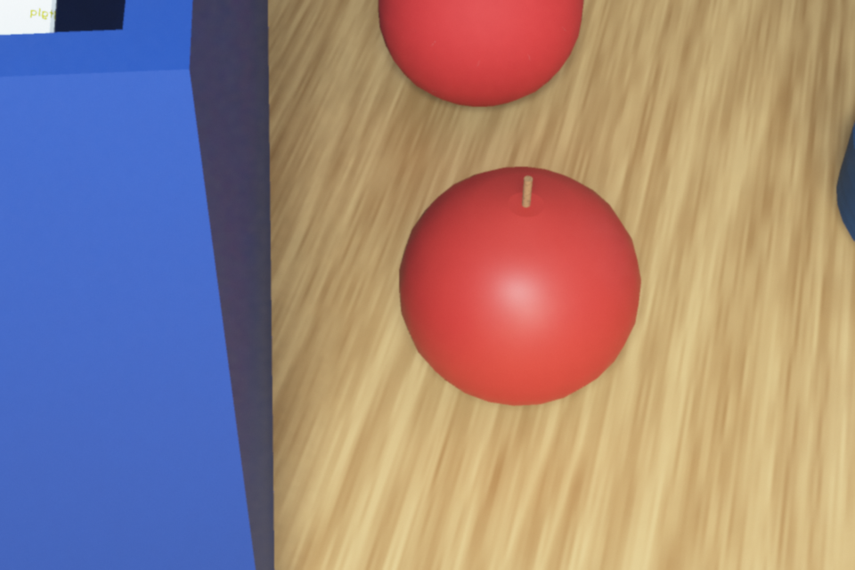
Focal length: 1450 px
Question: the spot at pixel (44, 362) or the spot at pixel (616, 149) nearer to camera
[A] the spot at pixel (616, 149)
[B] the spot at pixel (44, 362)
Answer: [B] the spot at pixel (44, 362)

Question: In this picture, how far from the camera is the spot at pixel (191, 104)?
[A] 6.8 centimeters
[B] 12.6 centimeters
[C] 23.1 centimeters
[D] 3.7 centimeters
Answer: [C] 23.1 centimeters

Question: Of the spot at pixel (146, 218) and the spot at pixel (811, 356), is the latter farther from the camera?
[A] No
[B] Yes
Answer: [B] Yes

Question: What's the depth to the spot at pixel (549, 380)?
[A] 42.7 centimeters
[B] 4.3 centimeters
[C] 19.9 centimeters
[D] 9.3 centimeters
Answer: [A] 42.7 centimeters

